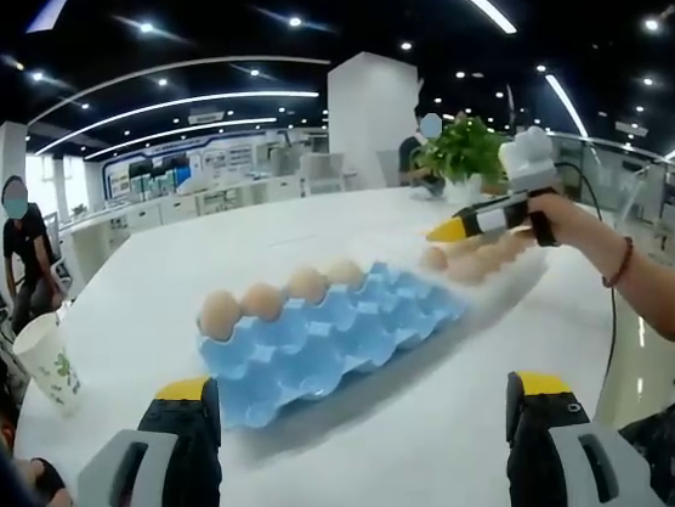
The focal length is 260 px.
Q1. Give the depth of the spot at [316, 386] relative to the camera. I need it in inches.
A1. 6.3 inches

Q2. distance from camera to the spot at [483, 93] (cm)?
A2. 368.7 centimeters

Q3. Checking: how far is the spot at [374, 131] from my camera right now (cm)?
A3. 325.1 centimeters

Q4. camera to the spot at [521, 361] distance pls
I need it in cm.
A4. 17.3 centimeters

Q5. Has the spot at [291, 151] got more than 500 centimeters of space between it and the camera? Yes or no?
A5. no

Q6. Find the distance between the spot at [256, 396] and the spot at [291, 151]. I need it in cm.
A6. 352.9 centimeters

